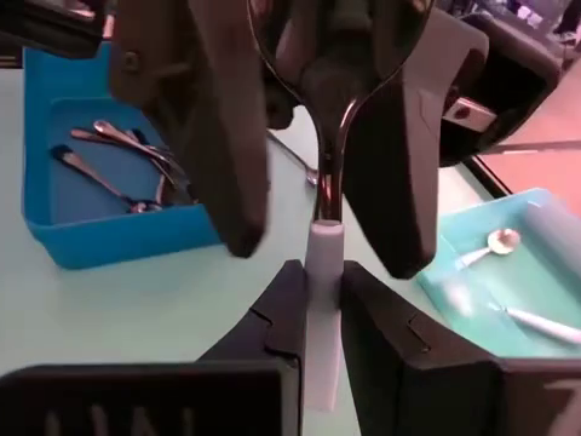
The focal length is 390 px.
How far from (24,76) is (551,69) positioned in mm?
398

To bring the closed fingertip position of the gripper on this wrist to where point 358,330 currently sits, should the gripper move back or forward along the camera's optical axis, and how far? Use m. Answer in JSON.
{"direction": "back", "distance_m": 0.025}

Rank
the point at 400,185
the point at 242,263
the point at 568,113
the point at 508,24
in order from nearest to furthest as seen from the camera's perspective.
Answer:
the point at 400,185 → the point at 508,24 → the point at 242,263 → the point at 568,113

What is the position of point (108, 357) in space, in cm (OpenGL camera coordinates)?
(-12.9, -9.9, -28.0)

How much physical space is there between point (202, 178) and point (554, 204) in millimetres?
464

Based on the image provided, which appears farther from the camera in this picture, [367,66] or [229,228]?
[367,66]

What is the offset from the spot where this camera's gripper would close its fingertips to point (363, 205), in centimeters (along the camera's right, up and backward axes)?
(0.9, 2.2, -0.1)

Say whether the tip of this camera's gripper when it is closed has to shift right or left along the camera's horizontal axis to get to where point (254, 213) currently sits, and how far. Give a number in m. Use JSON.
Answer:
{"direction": "left", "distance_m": 0.018}

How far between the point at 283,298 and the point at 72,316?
272 mm

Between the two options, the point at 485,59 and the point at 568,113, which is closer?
the point at 485,59

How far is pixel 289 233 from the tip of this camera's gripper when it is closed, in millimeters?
288

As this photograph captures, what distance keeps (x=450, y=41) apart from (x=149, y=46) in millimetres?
81

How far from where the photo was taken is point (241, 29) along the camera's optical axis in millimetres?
85

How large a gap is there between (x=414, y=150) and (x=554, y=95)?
374.0 centimetres

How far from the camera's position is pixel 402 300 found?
3.19 inches

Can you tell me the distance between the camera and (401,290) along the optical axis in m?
0.383

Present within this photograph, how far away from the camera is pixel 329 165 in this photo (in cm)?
9.9

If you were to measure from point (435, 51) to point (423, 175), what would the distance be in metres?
0.038

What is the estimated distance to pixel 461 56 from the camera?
11.0 cm

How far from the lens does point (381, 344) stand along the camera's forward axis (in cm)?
7.1

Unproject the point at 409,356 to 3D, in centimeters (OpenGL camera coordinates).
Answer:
(1.8, -2.2, -6.1)

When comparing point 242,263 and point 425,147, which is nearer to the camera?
point 425,147

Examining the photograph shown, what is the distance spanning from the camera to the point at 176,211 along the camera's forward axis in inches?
11.76

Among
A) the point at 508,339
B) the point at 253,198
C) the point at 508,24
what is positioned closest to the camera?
the point at 253,198

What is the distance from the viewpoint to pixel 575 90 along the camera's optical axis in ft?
10.634

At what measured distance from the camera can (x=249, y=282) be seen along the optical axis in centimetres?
34.8

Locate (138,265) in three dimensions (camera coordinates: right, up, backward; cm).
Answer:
(-12.7, -4.0, -33.3)
